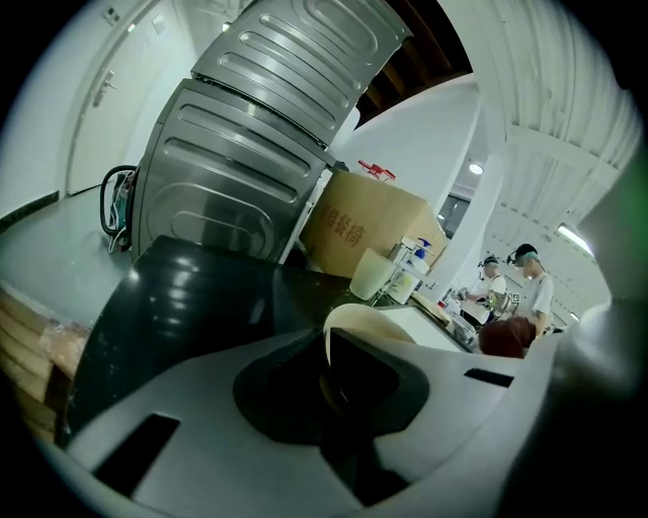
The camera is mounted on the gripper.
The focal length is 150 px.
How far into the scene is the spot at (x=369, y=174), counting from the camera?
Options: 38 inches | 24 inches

24 inches

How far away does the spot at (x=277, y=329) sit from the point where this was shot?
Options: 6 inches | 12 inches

6 inches

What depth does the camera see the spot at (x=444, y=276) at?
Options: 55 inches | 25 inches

55 inches

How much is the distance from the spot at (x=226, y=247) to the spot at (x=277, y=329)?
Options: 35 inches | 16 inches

16 inches

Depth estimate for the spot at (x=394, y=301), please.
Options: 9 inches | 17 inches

17 inches

